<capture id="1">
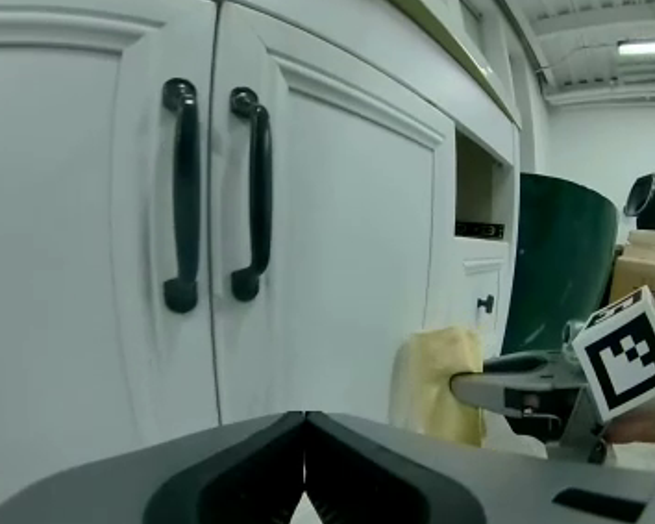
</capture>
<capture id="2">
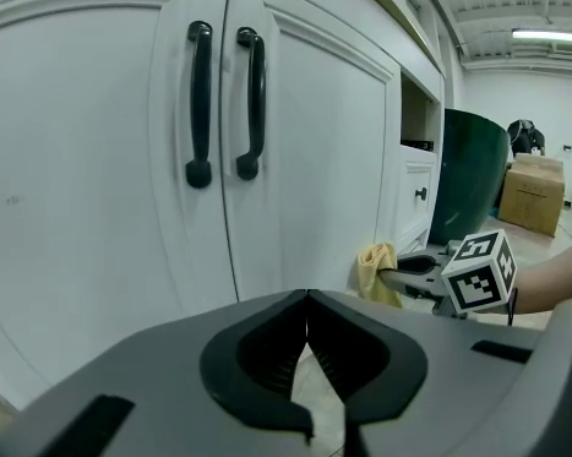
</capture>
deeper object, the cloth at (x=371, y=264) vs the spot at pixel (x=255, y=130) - The cloth at (x=371, y=264)
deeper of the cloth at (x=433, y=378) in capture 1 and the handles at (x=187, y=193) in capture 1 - The cloth
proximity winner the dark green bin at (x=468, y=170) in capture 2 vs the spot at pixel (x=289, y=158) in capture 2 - The spot at pixel (x=289, y=158) in capture 2
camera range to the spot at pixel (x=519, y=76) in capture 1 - 2599 mm
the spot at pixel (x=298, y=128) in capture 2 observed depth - 160 mm
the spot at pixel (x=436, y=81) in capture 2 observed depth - 311 mm
